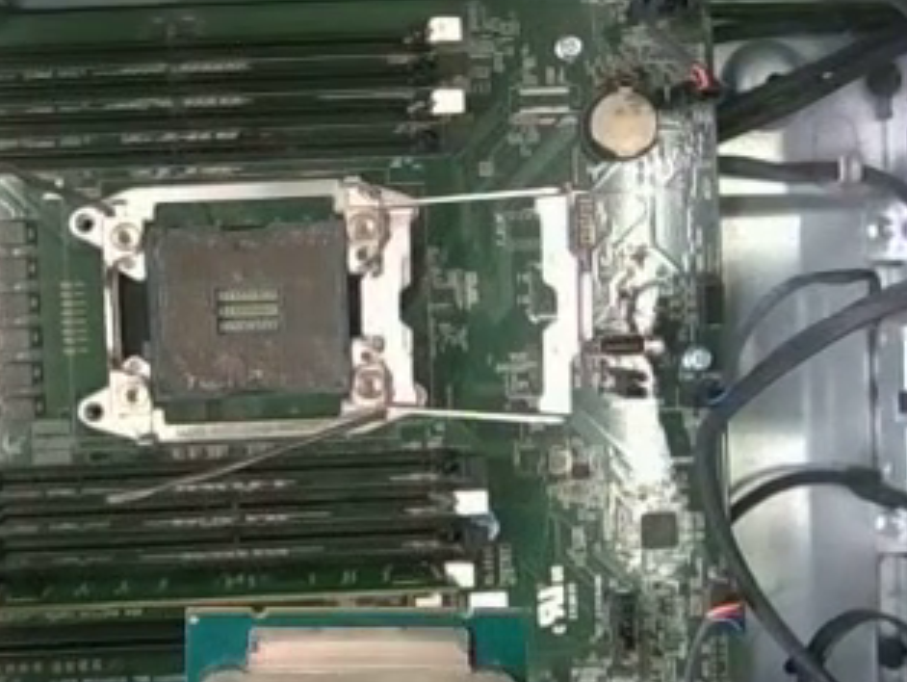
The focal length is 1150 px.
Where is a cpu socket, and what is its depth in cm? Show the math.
Location: (255, 325)
Edges: (106, 317), (400, 303)
Size in pixels = sqrt((400 - 106)^2 + (317 - 303)^2) = 294 px
Physical size ≈ 8.7 cm
Depth = focal length * physical size / size in pixels = 1150 * 8.7 / 294 = 34.0 cm
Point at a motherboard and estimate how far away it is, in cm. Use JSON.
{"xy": [134, 316], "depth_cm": 34.2}
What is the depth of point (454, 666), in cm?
14.5
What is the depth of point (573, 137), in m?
0.347
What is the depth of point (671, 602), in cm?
34.9
